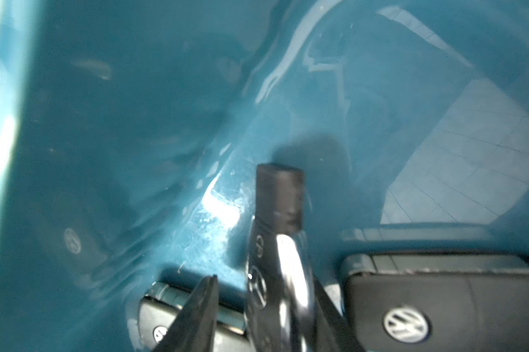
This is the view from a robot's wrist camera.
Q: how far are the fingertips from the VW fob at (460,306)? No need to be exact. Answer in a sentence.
The Euclidean distance from the gripper fingertips to the VW fob at (460,306) is 70 mm.
